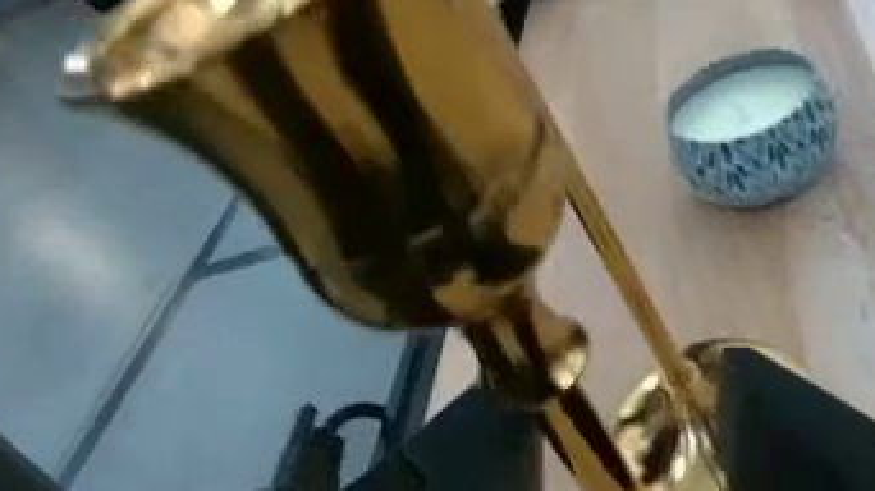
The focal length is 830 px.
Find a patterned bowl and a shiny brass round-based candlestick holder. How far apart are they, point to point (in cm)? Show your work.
Patterned bowl: at (753, 108), depth ≈ 29.6 cm
Shiny brass round-based candlestick holder: at (275, 57), depth ≈ 6.6 cm
Offset in the image plane ≈ 10.1 cm
Depth offset = 29.6 - 6.6 = 23.0 cm
Straight-line distance = sqrt(offset in the image plane^2 + depth offset^2) = sqrt(10.1^2 + 23.0^2) = 25.1 cm
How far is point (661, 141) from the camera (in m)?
0.37
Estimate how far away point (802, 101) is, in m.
0.29
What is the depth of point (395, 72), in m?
0.07
